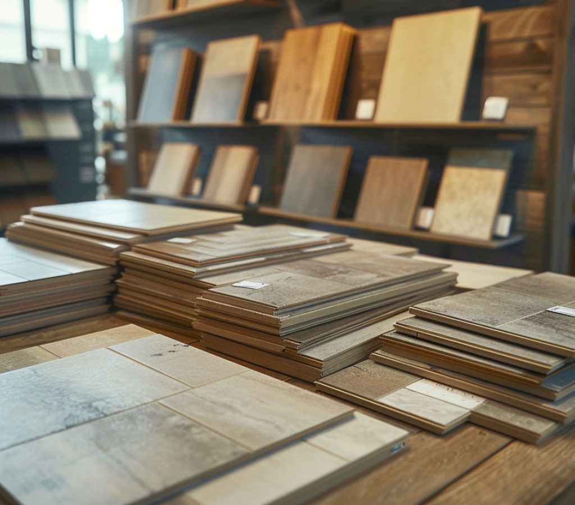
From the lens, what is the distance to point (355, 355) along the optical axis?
1.33 meters

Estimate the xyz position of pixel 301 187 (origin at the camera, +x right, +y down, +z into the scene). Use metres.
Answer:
(0.08, -0.38, 3.67)

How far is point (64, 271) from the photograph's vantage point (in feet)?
5.56

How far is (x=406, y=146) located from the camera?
339cm

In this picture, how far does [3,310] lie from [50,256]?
394mm

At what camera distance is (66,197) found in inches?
229

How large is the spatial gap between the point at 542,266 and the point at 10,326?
2324 mm

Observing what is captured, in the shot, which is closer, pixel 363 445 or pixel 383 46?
pixel 363 445

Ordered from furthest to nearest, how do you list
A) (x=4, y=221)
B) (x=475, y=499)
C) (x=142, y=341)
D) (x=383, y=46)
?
(x=4, y=221), (x=383, y=46), (x=142, y=341), (x=475, y=499)

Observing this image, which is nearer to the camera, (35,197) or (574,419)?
(574,419)

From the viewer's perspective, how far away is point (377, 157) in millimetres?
3385

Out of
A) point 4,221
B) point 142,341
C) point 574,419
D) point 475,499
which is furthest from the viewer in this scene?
point 4,221

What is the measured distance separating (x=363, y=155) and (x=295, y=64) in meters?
0.67

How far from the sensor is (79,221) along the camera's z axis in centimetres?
202

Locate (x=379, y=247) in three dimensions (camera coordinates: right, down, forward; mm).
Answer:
(320, -17, 2178)

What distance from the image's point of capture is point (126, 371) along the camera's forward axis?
3.85 ft

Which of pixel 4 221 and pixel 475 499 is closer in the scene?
pixel 475 499

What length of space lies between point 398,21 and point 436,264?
188 centimetres

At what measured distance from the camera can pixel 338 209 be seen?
3.60m

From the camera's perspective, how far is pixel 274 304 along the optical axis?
1.29 meters

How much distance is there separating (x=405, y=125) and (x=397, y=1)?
2.48ft

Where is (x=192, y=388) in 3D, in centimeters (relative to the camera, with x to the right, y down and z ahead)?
(-17, 24, 110)

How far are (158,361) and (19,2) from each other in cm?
611
